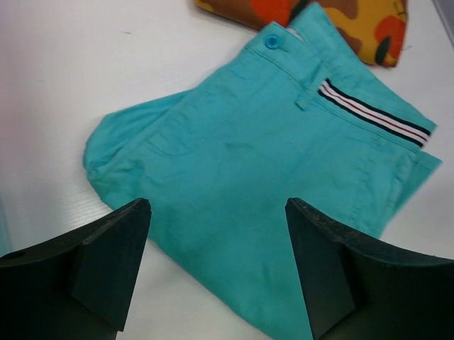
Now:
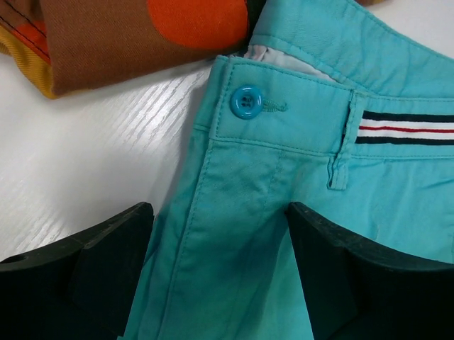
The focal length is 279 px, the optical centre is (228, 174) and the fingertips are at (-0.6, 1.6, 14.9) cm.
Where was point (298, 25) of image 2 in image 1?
[307, 25]
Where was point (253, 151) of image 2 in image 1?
[267, 60]
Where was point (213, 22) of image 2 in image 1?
[272, 11]
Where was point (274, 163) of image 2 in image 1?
[273, 72]
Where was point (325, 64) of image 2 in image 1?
[314, 48]
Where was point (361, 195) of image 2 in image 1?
[311, 121]
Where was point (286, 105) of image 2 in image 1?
[289, 50]
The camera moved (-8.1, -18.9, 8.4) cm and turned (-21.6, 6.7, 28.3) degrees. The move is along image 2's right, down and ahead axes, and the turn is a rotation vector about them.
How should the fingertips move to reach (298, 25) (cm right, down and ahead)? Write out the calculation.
In image 1: (307, 25)
Lens distortion: small
With the camera's turn undone = (307, 25) rotated by (21.6, -6.7, -28.3) degrees = (156, -170)
Shift in y = -170 − 25 = -195 px
Pixels from centre = -170 − 174 = -344 px
Depth = (focal length × move down − pixels from centre × move ahead) ÷ shift = (279 × (-18.9) − (-344) × 8.4) ÷ (-195) = (-5273.1 − (-2889.6)) ÷ (-195) = -2383.5 ÷ (-195) = 12.2 cm
Right of the camera = (x − centre x) × depth ÷ focal length = (298 − 228) × 12.2 ÷ 279 = 3.1 cm
Down from the camera = (y − centre y) × depth ÷ focal length = (25 − 174) × 12.2 ÷ 279 = -6.5 cm
From the fingertips = (right, down, depth) − fingertips = (3.1, -6.5, 12.2) − (-0.6, 1.6, 14.9) = (3.7, -8.1, -2.7) cm
Would the fingertips close on that exact spot? no
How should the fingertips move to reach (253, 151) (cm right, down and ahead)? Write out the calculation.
In image 1: (267, 60)
Lens distortion: small
With the camera's turn undone = (267, 60) rotated by (21.6, -6.7, -28.3) degrees = (135, -88)
Shift in y = -88 − 151 = -239 px
Pixels from centre = -88 − 174 = -262 px
Depth = (focal length × move down − pixels from centre × move ahead) ÷ shift = (279 × (-18.9) − (-262) × 8.4) ÷ (-239) = (-5273.1 − (-2200.8)) ÷ (-239) = -3072.3 ÷ (-239) = 12.9 cm
Right of the camera = (x − centre x) × depth ÷ focal length = (253 − 228) × 12.9 ÷ 279 = 1.2 cm
Down from the camera = (y − centre y) × depth ÷ focal length = (151 − 174) × 12.9 ÷ 279 = -1.1 cm
From the fingertips = (right, down, depth) − fingertips = (1.2, -1.1, 12.9) − (-0.6, 1.6, 14.9) = (1.8, -2.7, -2.0) cm
Would the fingertips close on that exact spot? no
